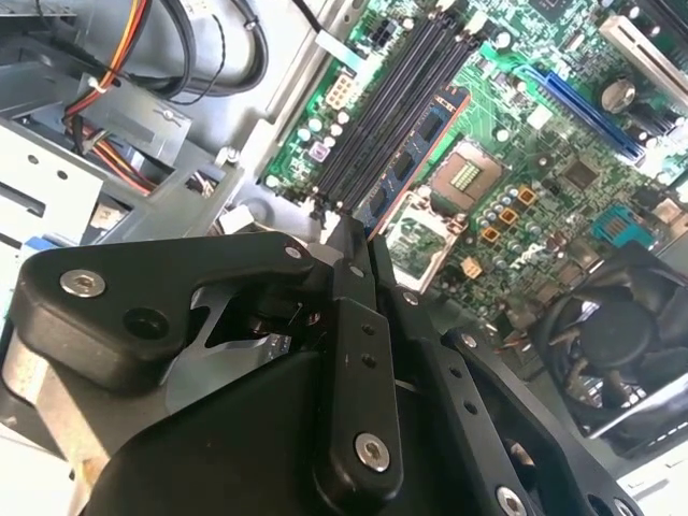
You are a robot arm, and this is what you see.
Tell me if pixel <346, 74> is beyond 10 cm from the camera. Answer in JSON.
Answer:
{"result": true}
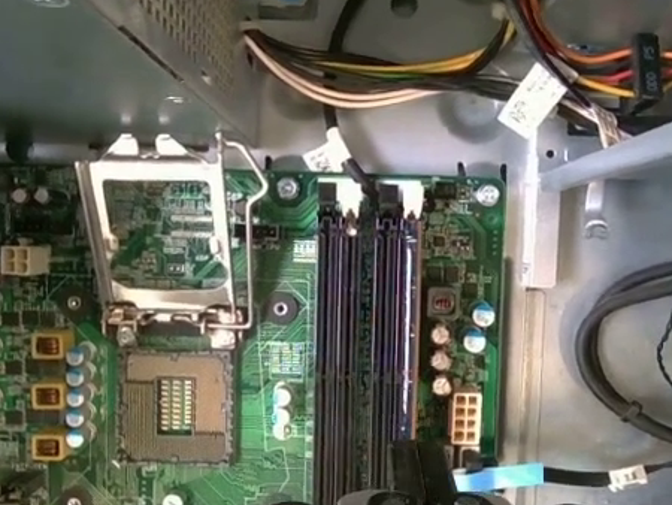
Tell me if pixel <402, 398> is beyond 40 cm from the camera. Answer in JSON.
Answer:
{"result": false}
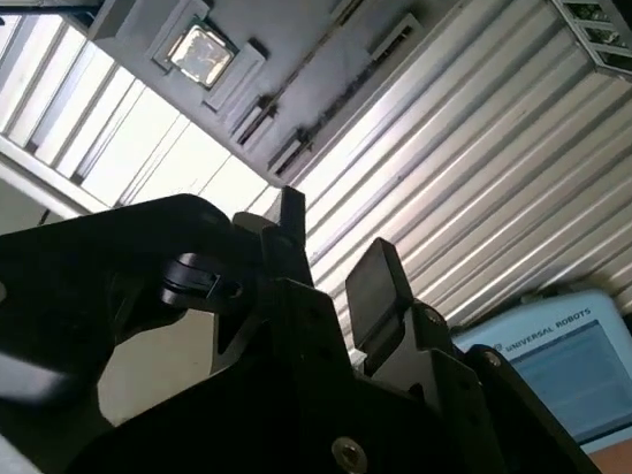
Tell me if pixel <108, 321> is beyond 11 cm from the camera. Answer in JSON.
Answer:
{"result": false}
